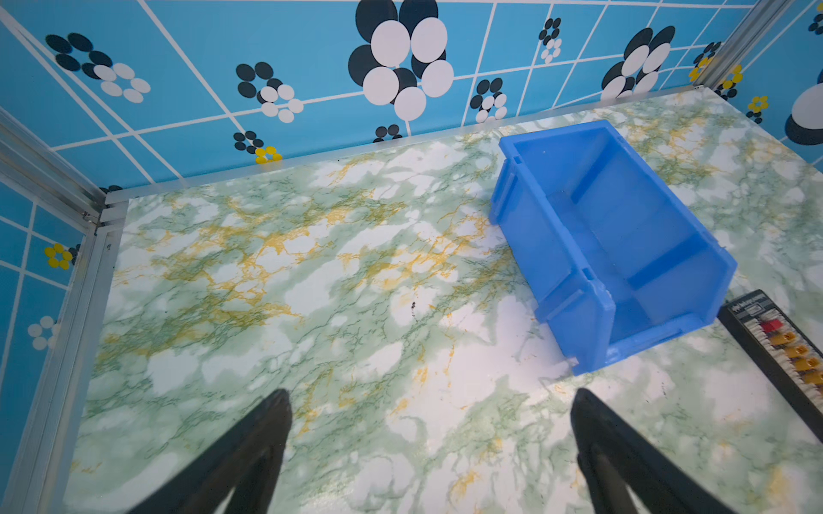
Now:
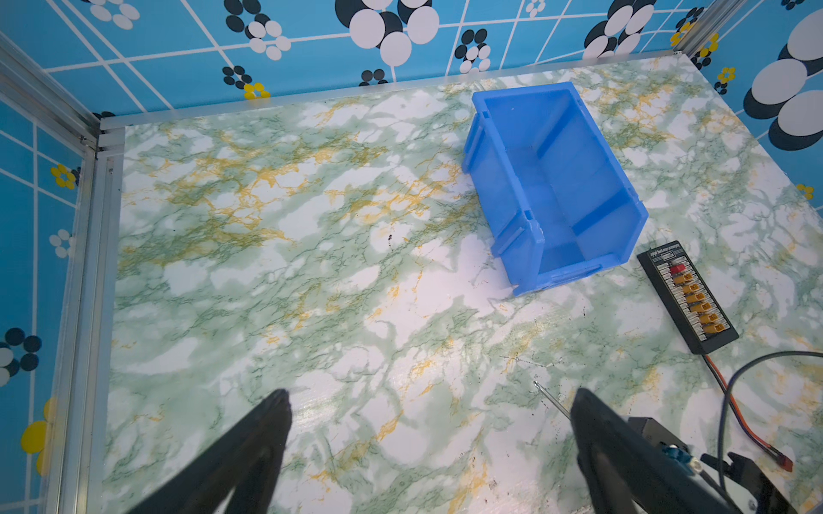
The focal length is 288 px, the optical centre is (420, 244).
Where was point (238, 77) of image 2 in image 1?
[249, 142]
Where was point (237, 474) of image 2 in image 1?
on the gripper
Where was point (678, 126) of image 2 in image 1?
[721, 158]
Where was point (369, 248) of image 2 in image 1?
[390, 320]
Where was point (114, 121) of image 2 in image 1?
[120, 195]
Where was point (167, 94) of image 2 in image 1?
[177, 163]
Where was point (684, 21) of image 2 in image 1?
[702, 56]
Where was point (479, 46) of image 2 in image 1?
[494, 95]
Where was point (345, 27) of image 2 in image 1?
[358, 86]
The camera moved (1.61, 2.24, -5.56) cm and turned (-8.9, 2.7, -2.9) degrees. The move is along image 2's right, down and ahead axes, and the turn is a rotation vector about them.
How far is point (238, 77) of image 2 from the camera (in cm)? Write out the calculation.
Match in image 1: (249, 142)
Lens distortion: small, but non-square pixels can throw off triangulation
Depth ~ 43.9 cm
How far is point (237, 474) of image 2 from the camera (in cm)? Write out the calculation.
Match in image 1: it moves with the camera, so can't triangulate
Depth ~ 7.4 cm
